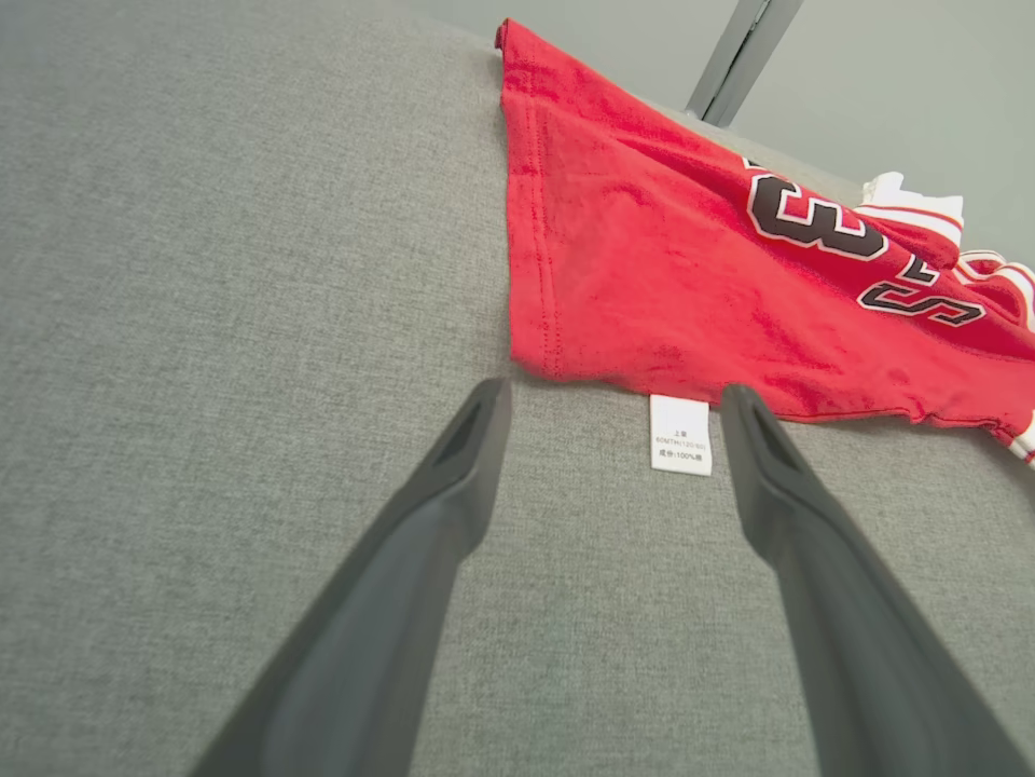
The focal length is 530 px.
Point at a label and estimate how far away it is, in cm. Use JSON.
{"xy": [680, 434], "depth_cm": 20.7}
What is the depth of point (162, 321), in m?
0.162
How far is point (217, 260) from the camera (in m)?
0.180
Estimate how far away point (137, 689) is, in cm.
12.0
